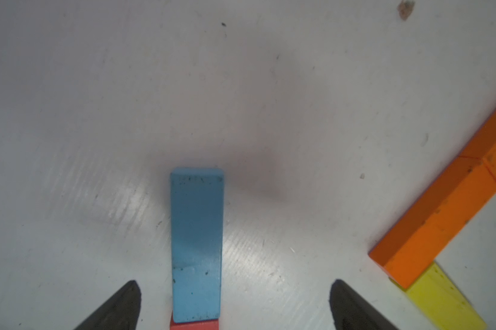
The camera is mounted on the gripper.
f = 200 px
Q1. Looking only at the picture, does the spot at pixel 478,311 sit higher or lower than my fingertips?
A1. lower

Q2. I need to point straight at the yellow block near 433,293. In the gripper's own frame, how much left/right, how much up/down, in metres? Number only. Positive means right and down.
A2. +0.157, +0.056

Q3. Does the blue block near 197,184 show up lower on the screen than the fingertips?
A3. no

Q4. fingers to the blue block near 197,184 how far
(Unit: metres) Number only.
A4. 0.047

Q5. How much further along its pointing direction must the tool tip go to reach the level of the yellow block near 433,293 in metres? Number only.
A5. 0.032

